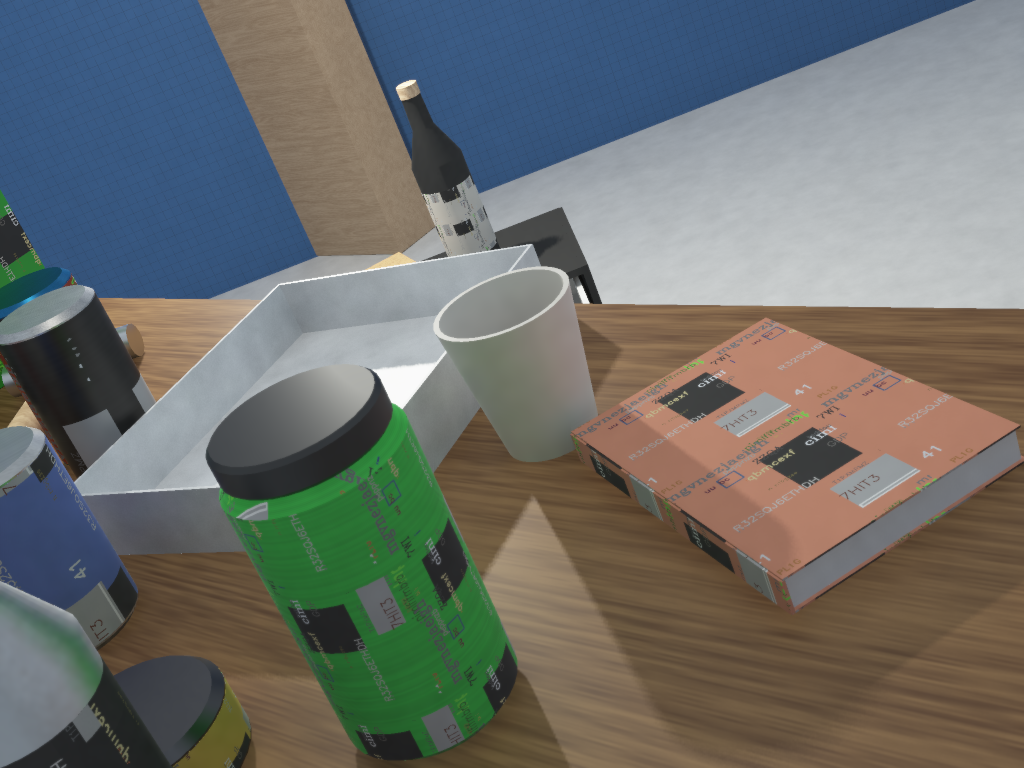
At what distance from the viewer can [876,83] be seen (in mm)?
3362

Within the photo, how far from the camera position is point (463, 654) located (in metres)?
0.523

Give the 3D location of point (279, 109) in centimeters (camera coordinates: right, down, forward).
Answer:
(-59.5, -70.2, 347.2)

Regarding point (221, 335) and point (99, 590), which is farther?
point (221, 335)

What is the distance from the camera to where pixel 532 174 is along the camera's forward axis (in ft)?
12.121

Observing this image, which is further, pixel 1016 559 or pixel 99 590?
pixel 99 590

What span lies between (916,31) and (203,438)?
314.5 cm

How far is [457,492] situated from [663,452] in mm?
126

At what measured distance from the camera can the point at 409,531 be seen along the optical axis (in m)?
0.498

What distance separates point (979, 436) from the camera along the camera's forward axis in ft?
1.841

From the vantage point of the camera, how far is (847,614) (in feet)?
1.721

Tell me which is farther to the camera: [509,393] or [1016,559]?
[509,393]

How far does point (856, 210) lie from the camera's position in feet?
9.125

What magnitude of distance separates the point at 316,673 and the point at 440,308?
0.413m

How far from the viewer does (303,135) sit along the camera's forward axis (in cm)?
347.4

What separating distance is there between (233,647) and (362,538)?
0.203 m

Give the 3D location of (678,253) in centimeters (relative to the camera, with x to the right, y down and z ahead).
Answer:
(35.7, -28.0, 291.1)

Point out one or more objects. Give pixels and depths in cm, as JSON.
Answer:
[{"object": "jar", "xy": [364, 561], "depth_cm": 49.1}, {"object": "cup", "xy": [522, 359], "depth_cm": 66.8}]
